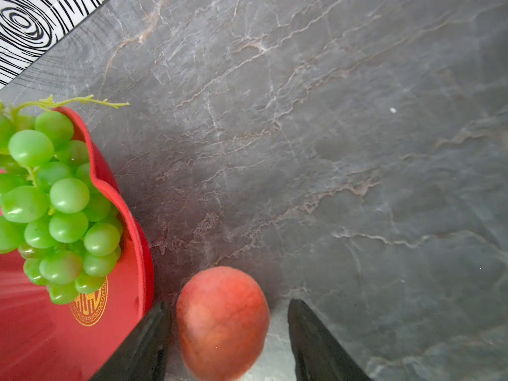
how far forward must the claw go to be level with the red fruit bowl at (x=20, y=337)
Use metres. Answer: 0.056 metres along the approach axis.
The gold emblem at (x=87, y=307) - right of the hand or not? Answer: no
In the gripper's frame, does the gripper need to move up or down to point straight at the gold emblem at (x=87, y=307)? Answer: You'd move down.
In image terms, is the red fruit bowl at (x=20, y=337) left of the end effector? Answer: yes
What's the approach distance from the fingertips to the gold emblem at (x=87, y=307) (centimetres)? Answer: Close to 5.7 centimetres.
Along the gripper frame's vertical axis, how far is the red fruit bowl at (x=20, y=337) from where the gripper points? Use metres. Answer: You'd move 0.117 metres down.
